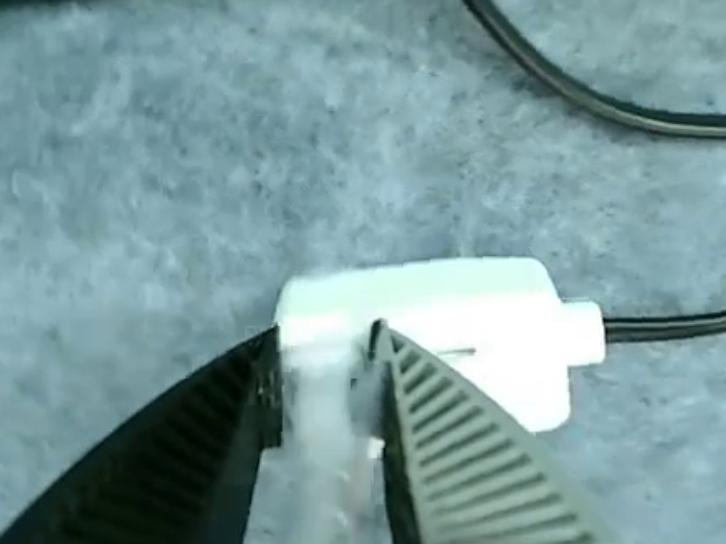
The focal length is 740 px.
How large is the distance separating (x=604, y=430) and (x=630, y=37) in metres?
0.077

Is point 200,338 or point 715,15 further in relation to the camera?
point 200,338

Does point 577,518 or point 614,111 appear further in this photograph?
point 614,111

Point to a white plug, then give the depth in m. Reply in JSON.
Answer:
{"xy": [455, 321], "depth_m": 0.132}

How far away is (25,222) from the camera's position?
0.133m

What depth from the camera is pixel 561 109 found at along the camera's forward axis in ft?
0.398

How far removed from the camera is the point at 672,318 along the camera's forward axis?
0.140m

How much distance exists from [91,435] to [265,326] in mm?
48

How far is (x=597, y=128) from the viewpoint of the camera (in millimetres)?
123

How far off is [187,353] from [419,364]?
52 mm

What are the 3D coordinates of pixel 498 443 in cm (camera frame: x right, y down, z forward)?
(1.8, 2.3, 10.0)

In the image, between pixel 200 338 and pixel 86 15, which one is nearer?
pixel 86 15

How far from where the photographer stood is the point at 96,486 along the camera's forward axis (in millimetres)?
91

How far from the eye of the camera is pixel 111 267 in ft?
0.450

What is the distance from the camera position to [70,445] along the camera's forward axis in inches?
6.25

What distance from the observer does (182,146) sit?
0.125m

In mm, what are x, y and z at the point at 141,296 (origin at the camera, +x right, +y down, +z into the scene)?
(-42, 5, 140)

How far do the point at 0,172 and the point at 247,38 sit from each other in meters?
0.051
